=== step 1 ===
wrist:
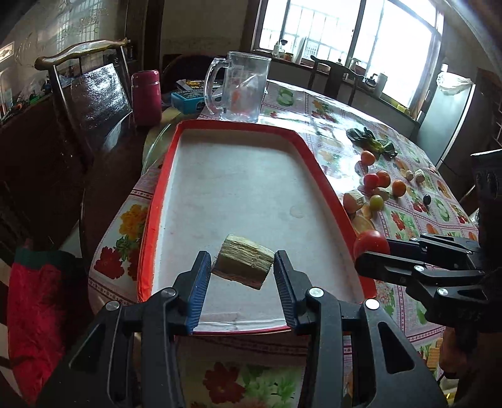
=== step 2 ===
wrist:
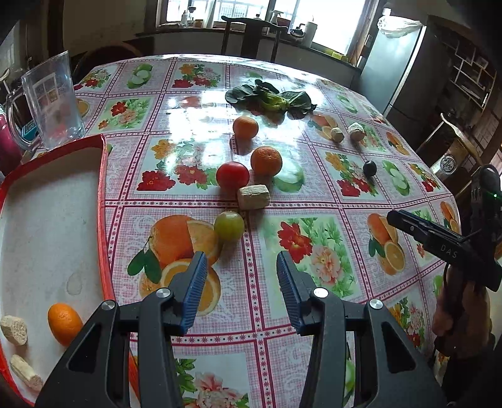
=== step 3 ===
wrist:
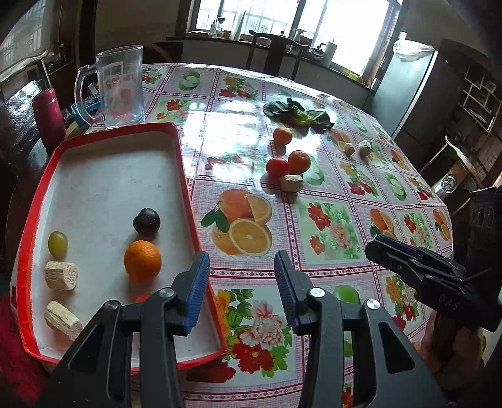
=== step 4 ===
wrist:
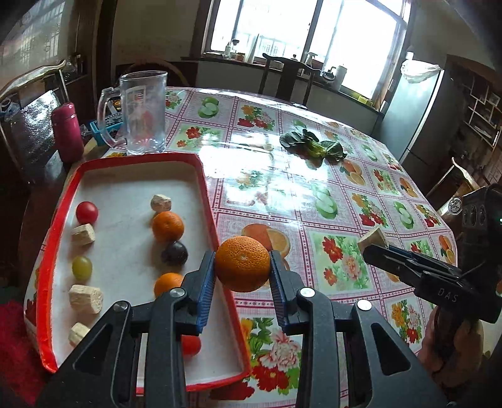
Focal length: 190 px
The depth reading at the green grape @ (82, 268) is fourteen centimetres.
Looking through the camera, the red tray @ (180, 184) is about twenty-eight centimetres away.
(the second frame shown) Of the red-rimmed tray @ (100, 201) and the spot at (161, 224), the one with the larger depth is the spot at (161, 224).
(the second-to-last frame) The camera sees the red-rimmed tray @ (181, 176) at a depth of twenty-two centimetres.
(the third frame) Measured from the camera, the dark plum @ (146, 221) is seventeen centimetres away.
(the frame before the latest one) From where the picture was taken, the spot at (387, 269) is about twelve centimetres away.
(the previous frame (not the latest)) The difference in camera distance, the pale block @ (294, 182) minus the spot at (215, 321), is twelve centimetres.
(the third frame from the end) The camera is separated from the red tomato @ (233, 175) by eighteen centimetres.
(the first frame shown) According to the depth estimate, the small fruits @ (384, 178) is thirty centimetres from the camera.
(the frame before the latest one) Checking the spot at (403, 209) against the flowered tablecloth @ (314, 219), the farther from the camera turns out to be the spot at (403, 209).
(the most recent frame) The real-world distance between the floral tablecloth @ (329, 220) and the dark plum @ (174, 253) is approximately twenty-four centimetres.
